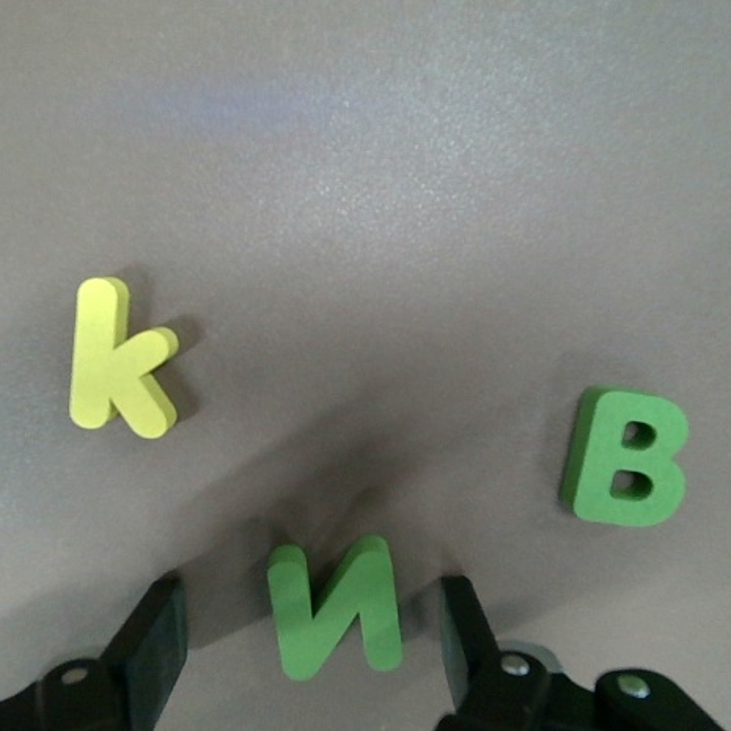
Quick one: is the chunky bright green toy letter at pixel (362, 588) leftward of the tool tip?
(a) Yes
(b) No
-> b
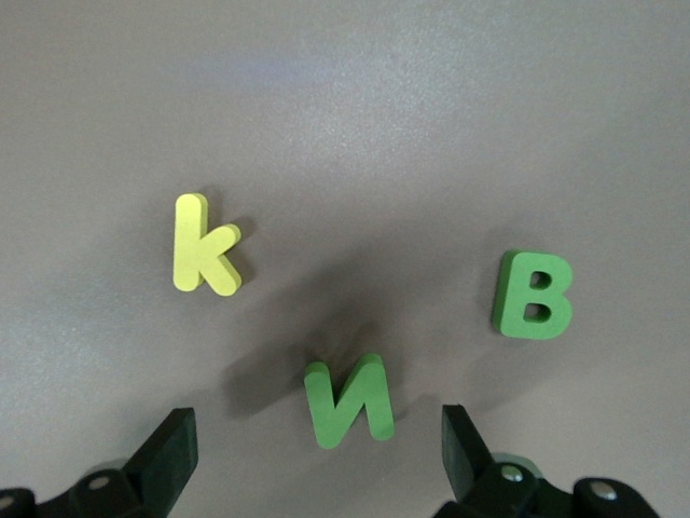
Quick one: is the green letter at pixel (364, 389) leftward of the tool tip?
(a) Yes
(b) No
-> b
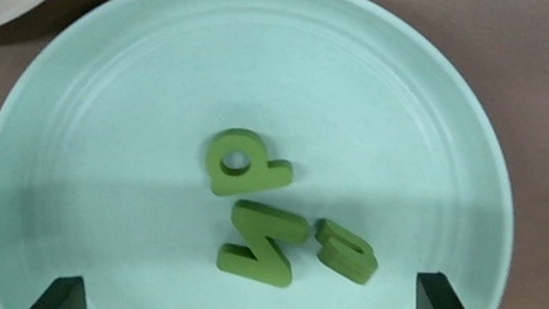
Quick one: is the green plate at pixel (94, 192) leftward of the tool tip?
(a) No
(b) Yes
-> b
